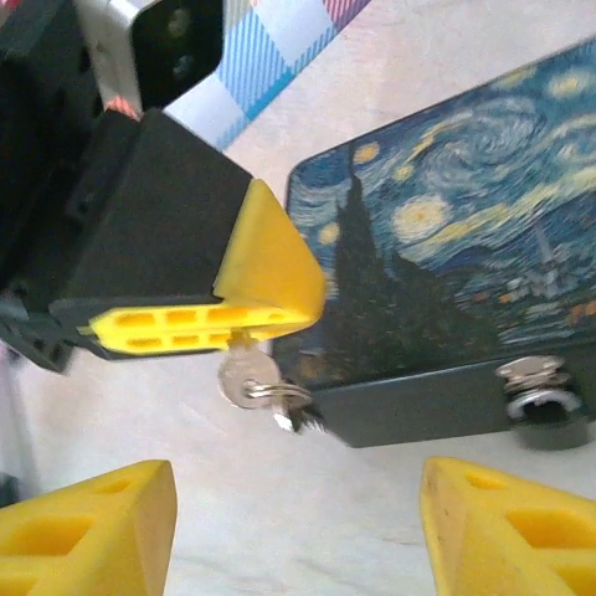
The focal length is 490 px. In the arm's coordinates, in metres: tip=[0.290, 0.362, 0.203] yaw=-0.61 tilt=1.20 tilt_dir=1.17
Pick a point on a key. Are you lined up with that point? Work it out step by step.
Key: at (243, 374)
Going straight down, the gripper lands at: (449, 576)
Error right in the image ~ -0.022 m
Error up in the image ~ 0.036 m
Image right, in the arm's axes = (cos(yaw), sin(yaw)) = (cos(-0.61), sin(-0.61)) = (0.820, -0.573)
Image up, in the arm's axes = (-sin(yaw), cos(yaw)) = (0.573, 0.820)
Move = error right * image right + error up * image up = -0.022 * (0.820, -0.573) + 0.036 * (0.573, 0.820) = (0.003, 0.042) m
Goal = tip + move = (0.290, 0.362) + (0.003, 0.042) = (0.293, 0.404) m
Length of the move = sqrt(0.003**2 + 0.042**2) = 0.042 m
Lined up (within 0.02 m)? 0.042 >= 0.02, so no
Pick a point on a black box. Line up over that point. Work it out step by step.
Black box: at (443, 396)
Going straight down, the gripper lands at: (449, 576)
Error right in the image ~ 0.008 m
Error up in the image ~ 0.076 m
Image right, in the arm's axes = (cos(yaw), sin(yaw)) = (cos(-0.61), sin(-0.61)) = (0.820, -0.573)
Image up, in the arm's axes = (-sin(yaw), cos(yaw)) = (0.573, 0.820)
Move = error right * image right + error up * image up = 0.008 * (0.820, -0.573) + 0.076 * (0.573, 0.820) = (0.050, 0.058) m
Goal = tip + move = (0.290, 0.362) + (0.050, 0.058) = (0.340, 0.420) m
Length of the move = sqrt(0.050**2 + 0.058**2) = 0.077 m
Lined up before the move (within 0.02 m)? 0.077 >= 0.02, so no
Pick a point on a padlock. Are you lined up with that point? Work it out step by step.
Padlock: at (544, 412)
Going straight down, the gripper lands at: (449, 576)
Error right in the image ~ 0.045 m
Error up in the image ~ 0.066 m
Image right, in the arm's axes = (cos(yaw), sin(yaw)) = (cos(-0.61), sin(-0.61)) = (0.820, -0.573)
Image up, in the arm's axes = (-sin(yaw), cos(yaw)) = (0.573, 0.820)
Move = error right * image right + error up * image up = 0.045 * (0.820, -0.573) + 0.066 * (0.573, 0.820) = (0.075, 0.028) m
Goal = tip + move = (0.290, 0.362) + (0.075, 0.028) = (0.365, 0.390) m
Length of the move = sqrt(0.075**2 + 0.028**2) = 0.080 m
Lined up (within 0.02 m)? 0.080 >= 0.02, so no
